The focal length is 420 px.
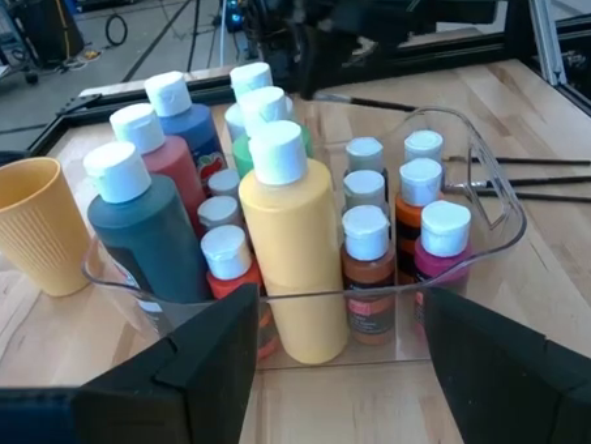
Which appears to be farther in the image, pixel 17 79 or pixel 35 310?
pixel 17 79

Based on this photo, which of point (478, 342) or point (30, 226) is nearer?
point (478, 342)

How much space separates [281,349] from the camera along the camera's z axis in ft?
0.955

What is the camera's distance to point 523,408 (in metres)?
0.065

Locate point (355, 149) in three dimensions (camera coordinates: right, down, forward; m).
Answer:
(0.043, -0.052, 0.306)

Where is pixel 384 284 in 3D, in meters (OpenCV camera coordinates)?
(0.053, 0.037, 0.252)

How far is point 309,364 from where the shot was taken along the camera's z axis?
0.292 meters

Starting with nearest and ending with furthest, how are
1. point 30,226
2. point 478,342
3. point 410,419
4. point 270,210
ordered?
point 478,342 < point 270,210 < point 410,419 < point 30,226

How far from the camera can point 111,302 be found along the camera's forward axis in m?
0.372

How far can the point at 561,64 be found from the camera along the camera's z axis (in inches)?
22.28

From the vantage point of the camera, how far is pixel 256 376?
0.293 metres

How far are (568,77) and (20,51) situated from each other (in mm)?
4408

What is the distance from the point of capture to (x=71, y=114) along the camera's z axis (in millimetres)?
699

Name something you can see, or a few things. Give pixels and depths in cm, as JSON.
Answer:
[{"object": "bottles", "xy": [275, 238], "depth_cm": 21.5}]

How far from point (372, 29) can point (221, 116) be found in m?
0.343

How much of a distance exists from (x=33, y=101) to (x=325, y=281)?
3.868 metres

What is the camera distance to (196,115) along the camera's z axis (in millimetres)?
307

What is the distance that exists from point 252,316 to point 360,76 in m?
0.630
